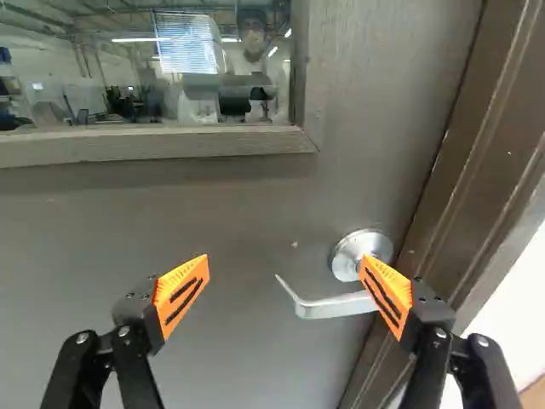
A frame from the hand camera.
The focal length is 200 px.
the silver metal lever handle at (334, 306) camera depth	21.1 cm
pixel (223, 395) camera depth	41.1 cm
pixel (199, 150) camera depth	17.3 cm
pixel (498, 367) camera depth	8.6 cm
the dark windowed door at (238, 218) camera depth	22.3 cm
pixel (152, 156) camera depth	16.9 cm
